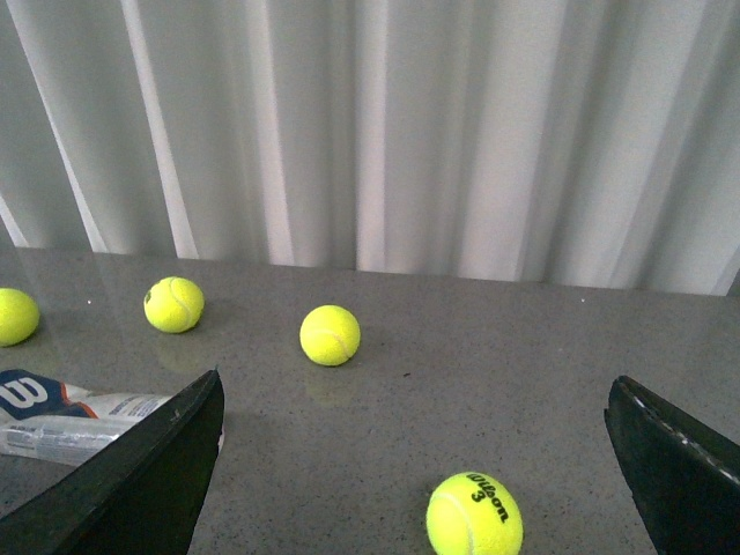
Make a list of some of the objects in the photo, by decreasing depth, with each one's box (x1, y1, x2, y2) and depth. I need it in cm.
1. yellow tennis ball: [143, 276, 205, 333], 54.5 cm
2. yellow tennis ball: [0, 288, 40, 347], 53.5 cm
3. yellow tennis ball: [299, 305, 361, 367], 49.7 cm
4. yellow tennis ball: [427, 472, 524, 555], 30.5 cm

